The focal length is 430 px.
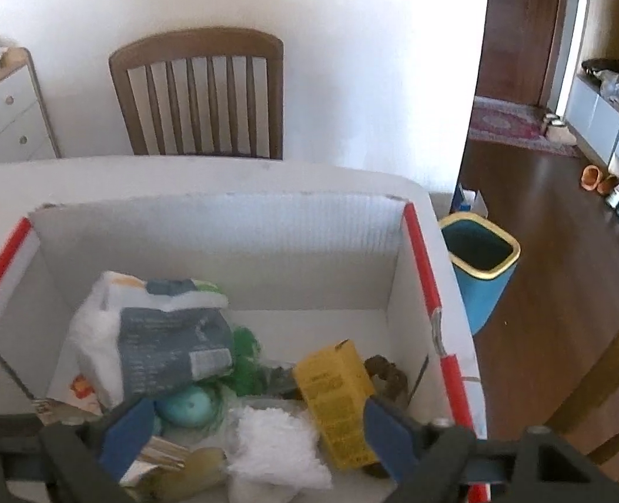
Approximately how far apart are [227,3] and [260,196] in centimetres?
95.3

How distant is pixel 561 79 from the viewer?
2369mm

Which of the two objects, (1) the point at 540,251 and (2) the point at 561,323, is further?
(1) the point at 540,251

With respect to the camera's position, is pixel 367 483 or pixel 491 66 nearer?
pixel 367 483

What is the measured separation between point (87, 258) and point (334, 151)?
1.06 m

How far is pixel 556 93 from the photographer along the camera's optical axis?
8.098ft

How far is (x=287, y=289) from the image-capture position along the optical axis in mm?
338

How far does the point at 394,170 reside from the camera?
1322mm

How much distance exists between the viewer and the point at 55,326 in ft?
1.02

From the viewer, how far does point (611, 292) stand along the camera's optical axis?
4.756ft

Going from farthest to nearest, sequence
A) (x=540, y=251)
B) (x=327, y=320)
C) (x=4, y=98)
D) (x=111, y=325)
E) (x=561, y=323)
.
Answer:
1. (x=540, y=251)
2. (x=561, y=323)
3. (x=4, y=98)
4. (x=327, y=320)
5. (x=111, y=325)

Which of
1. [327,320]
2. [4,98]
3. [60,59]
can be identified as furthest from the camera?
[60,59]

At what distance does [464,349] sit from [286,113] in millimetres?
1021

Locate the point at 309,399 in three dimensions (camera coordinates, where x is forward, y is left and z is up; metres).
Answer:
(0.242, -0.001, -0.084)

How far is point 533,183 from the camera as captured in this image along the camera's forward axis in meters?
1.99

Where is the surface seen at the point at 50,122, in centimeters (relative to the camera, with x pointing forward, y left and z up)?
(120.8, 82.3, 44.6)

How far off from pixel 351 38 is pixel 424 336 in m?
1.02

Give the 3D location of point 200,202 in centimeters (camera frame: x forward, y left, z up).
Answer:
(28.6, 7.2, 3.3)

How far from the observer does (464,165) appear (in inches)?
80.68

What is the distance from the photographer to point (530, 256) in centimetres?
157.6

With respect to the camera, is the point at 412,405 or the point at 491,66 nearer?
the point at 412,405

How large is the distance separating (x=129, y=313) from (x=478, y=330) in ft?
4.13

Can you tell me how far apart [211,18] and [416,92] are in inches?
22.94
